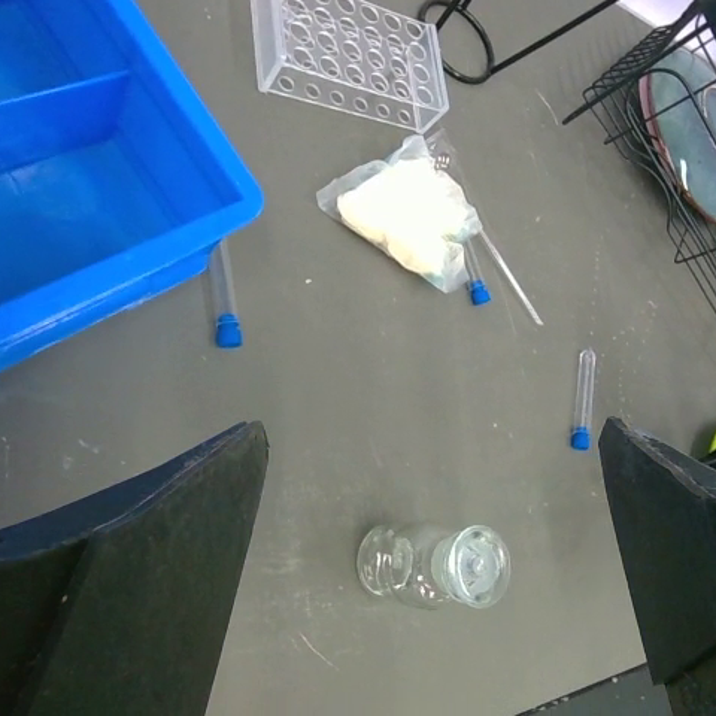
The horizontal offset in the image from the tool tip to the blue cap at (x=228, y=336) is 4.4 inches left.
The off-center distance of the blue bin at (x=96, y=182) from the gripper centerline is 7.0 inches left.
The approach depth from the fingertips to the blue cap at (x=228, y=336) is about 5.3 inches.
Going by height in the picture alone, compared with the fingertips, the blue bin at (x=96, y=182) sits higher.
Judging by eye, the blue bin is 12.1 inches from the camera.
